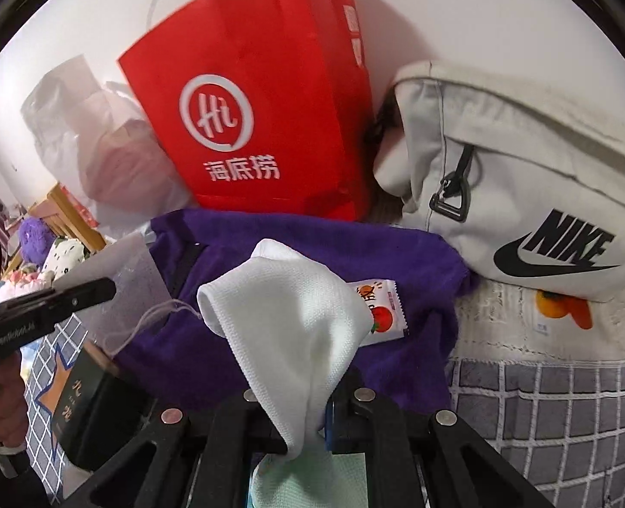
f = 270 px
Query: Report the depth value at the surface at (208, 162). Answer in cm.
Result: 26.3 cm
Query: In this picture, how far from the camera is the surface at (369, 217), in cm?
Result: 28.4 cm
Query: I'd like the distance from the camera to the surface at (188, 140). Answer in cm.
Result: 24.6 cm
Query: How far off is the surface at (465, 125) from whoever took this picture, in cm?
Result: 15.1 cm
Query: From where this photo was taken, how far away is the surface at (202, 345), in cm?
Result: 22.2 cm
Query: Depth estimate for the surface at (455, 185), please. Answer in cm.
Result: 18.2 cm
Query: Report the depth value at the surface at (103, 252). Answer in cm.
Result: 16.4 cm
